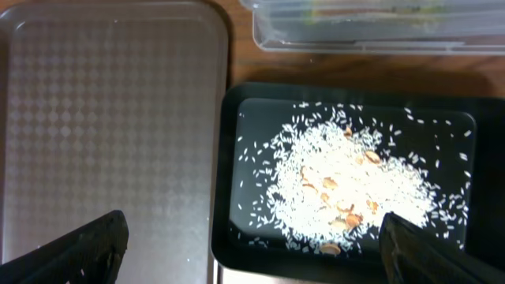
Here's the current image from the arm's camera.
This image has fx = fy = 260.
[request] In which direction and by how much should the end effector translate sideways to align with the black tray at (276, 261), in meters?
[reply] Right by 0.027 meters.
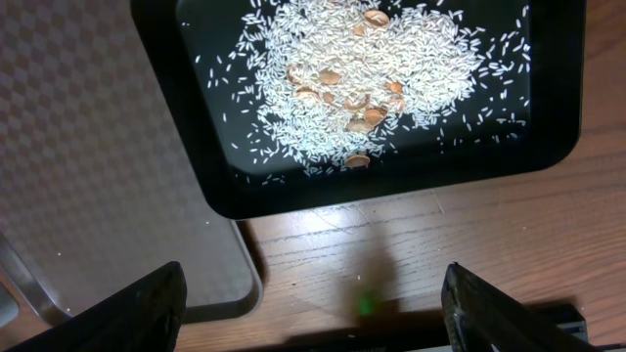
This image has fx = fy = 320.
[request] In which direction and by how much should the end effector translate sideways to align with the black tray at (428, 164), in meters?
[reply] Right by 0.096 meters.
